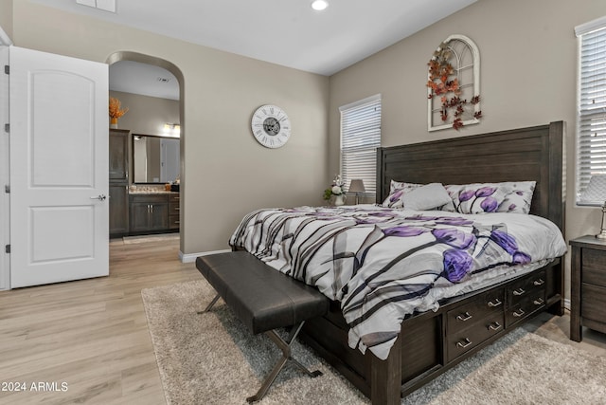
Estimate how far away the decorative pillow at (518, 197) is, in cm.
258.8
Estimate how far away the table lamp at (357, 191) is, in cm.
429.7
